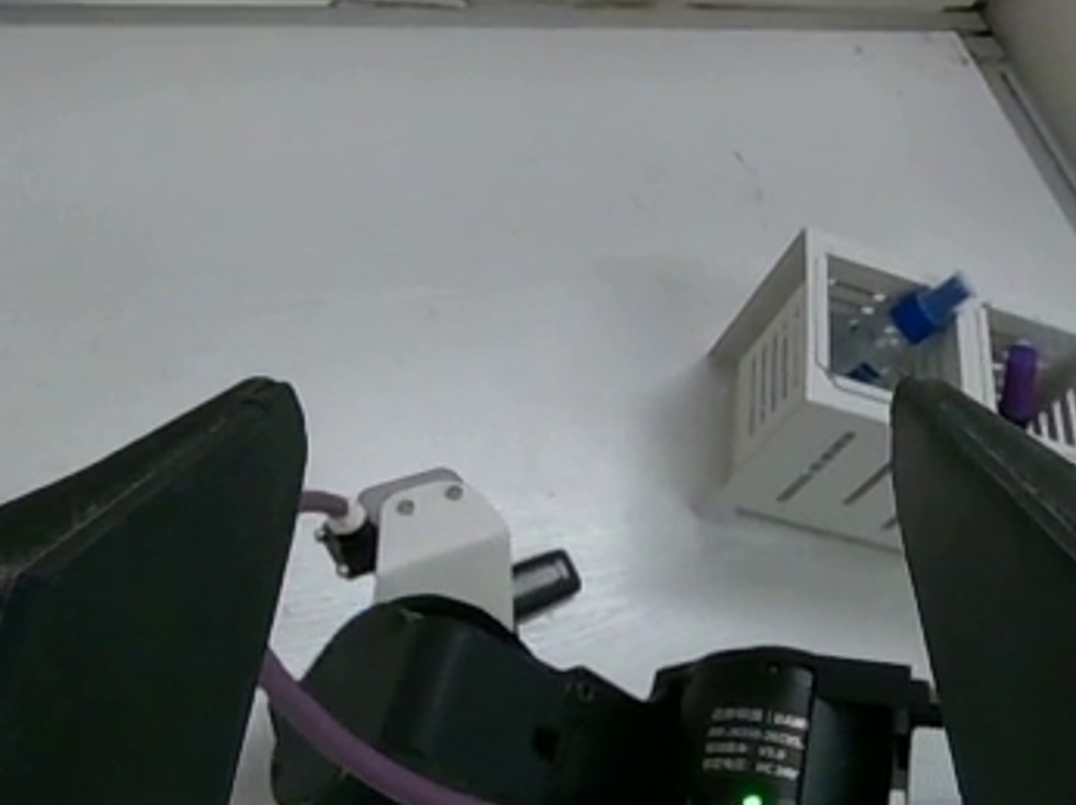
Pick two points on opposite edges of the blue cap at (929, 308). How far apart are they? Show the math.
Physical size ≈ 4.1 cm
Endpoints: (898, 329), (965, 284)
Size in pixels = √((965 − 898)² + (329 − 284)²) = 81 px
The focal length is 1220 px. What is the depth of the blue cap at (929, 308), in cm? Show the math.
Distance = focal length × physical size ÷ size in pixels = 1220 × 4.1 ÷ 81 = 61.8 cm
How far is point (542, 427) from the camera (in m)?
0.650
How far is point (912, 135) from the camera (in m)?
0.901
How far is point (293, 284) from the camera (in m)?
0.645
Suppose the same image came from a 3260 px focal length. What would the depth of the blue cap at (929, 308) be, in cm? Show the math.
Distance = focal length × physical size ÷ size in pixels = 3260 × 4.1 ÷ 81 = 165.0 cm
